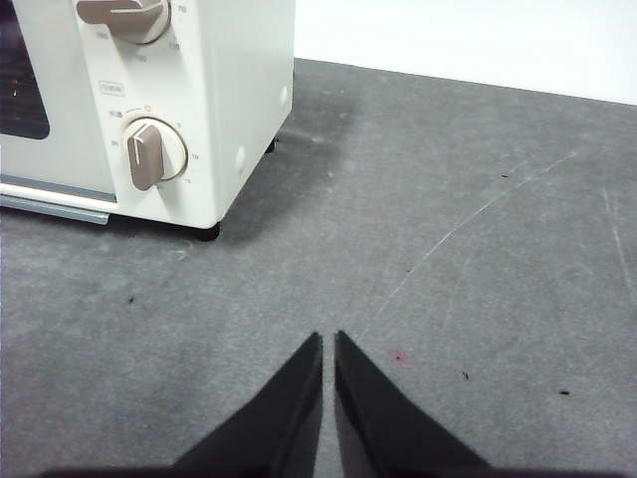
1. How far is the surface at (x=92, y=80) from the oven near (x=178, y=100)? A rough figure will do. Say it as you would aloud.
Forty-six millimetres.
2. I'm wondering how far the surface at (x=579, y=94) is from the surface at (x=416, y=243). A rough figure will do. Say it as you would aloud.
Four hundred seventy-eight millimetres.
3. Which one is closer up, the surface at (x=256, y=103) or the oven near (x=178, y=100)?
The oven near (x=178, y=100).
